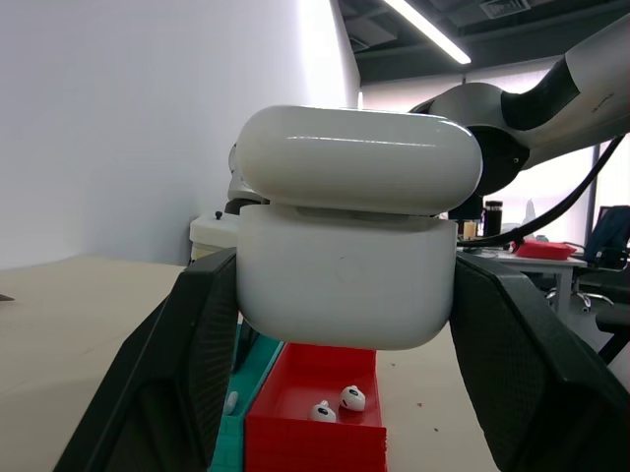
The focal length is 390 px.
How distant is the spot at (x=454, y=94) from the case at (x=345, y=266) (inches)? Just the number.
11.4
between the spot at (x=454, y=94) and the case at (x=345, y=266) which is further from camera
spot at (x=454, y=94)
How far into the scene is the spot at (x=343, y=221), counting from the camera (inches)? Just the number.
3.4
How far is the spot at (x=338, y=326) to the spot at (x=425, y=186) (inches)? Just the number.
1.4
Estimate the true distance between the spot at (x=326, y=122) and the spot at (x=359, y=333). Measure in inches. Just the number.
1.8
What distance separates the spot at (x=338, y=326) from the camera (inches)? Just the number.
3.4
